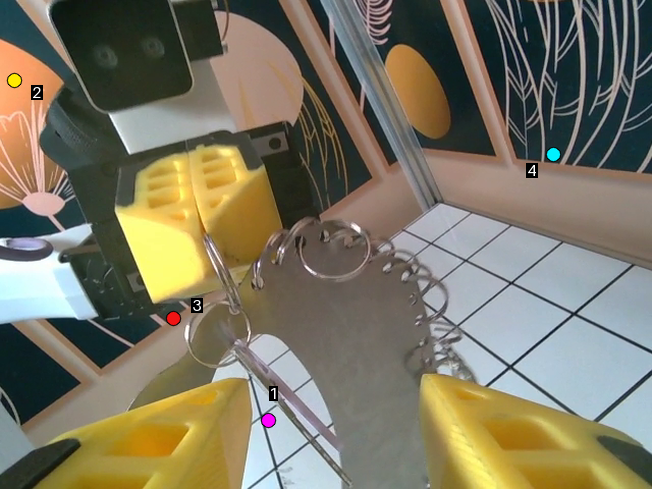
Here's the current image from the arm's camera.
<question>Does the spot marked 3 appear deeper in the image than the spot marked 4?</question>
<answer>Yes</answer>
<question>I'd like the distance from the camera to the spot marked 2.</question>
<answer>Approx. 0.602 m</answer>
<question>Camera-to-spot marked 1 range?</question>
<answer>Approx. 0.588 m</answer>
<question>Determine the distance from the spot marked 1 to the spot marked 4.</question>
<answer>Approx. 0.540 m</answer>
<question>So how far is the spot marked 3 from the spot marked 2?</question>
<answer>Approx. 0.463 m</answer>
